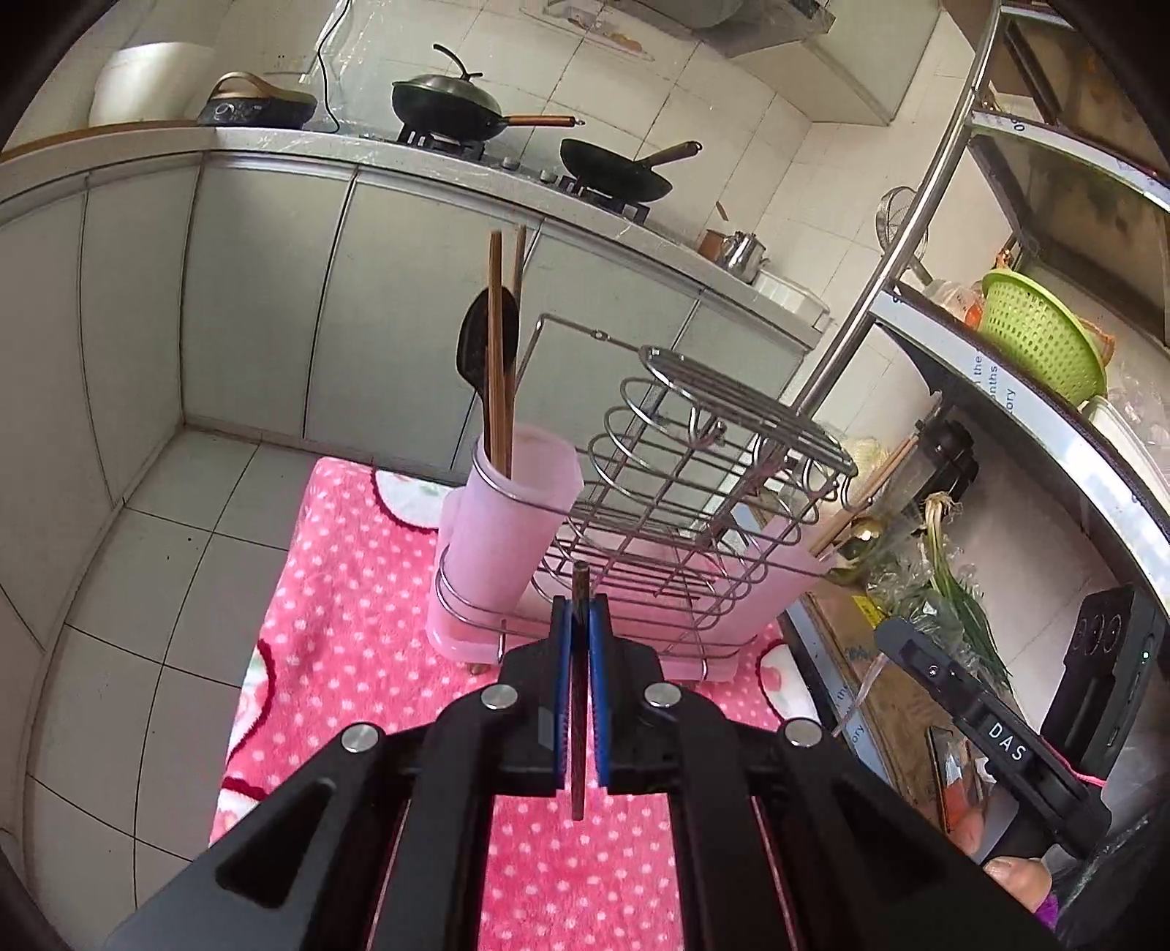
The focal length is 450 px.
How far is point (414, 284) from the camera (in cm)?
80.5
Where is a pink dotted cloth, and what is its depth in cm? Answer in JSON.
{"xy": [343, 652], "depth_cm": 26.6}
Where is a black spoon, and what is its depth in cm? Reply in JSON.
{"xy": [473, 335], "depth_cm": 20.0}
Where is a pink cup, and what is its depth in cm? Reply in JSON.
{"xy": [502, 536], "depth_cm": 23.9}
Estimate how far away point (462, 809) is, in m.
0.053
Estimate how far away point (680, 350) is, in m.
1.024
